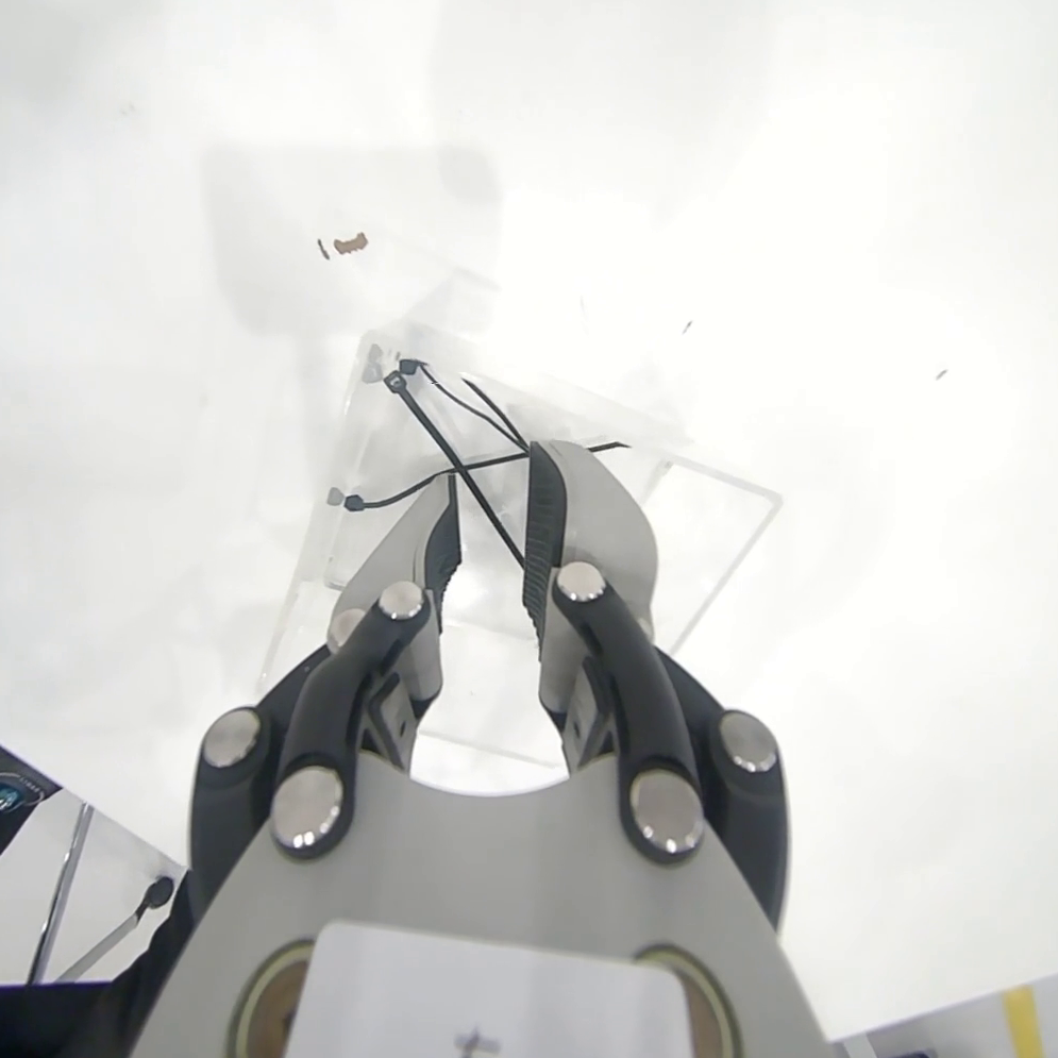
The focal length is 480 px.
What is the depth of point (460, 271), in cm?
12.3
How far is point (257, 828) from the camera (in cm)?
6.1
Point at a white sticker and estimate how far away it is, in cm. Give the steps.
Position in the image: (494, 1000)
Endpoints: (301, 996), (686, 996)
Span in pixels = 686 − 301 = 385 px
True span ≈ 3.5 cm
Distance from the camera = focal length × true span ÷ span in pixels = 480 × 3.5 ÷ 385 = 4.4 cm
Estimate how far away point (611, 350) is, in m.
0.13
